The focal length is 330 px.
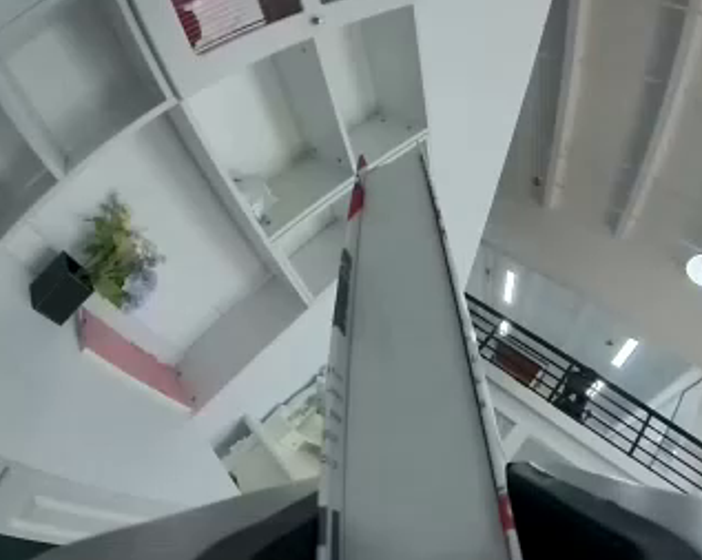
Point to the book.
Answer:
[421, 474]

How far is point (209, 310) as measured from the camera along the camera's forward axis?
324mm

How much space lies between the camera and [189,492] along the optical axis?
35.1 centimetres

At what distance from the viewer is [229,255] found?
1.046ft

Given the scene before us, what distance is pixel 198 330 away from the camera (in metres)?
0.325

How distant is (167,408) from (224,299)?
0.438ft

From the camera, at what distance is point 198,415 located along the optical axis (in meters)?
0.339

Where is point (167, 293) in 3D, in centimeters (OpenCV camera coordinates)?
(-17.4, 1.0, 31.1)

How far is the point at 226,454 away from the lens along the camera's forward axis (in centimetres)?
35.6

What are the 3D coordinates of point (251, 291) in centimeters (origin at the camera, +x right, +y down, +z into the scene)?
(-9.7, 1.0, 33.1)

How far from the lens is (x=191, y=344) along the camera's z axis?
0.326 metres

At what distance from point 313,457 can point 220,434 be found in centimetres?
11.4

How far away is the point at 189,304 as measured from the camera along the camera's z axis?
1.045 ft
